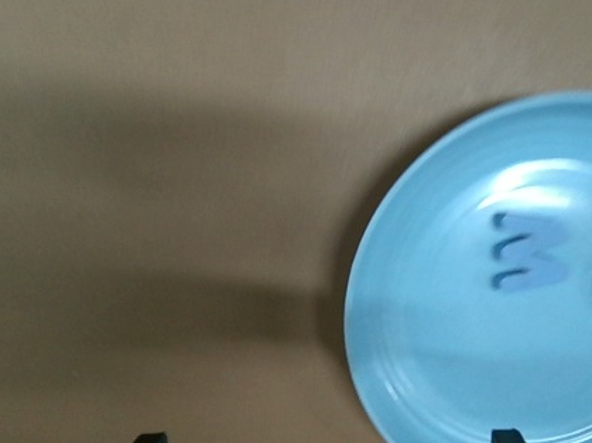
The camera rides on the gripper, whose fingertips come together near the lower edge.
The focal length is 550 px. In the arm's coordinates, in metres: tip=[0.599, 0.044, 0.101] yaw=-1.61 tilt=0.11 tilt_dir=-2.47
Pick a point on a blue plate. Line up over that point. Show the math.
Blue plate: pixel (482, 328)
Where the gripper would land: (327, 321)
Error right in the image ≈ 0.074 m
Error up in the image ≈ -0.004 m
Image right, in the arm's axes = (cos(yaw), sin(yaw)) = (cos(-1.61), sin(-1.61)) = (-0.039, -0.999)
Image up, in the arm's axes = (-sin(yaw), cos(yaw)) = (0.999, -0.039)
Move = error right · image right + error up · image up = 0.074 · (-0.039, -0.999) + (-0.004) · (0.999, -0.039) = (-0.007, -0.074) m
New position = tip + move = (0.599, 0.044) + (-0.007, -0.074) = (0.592, -0.030) m
Length of the move = √((-0.007)² + (-0.074)²) = 0.074 m
Lined up already (within 0.02 m)? 0.074 ≥ 0.02, so no
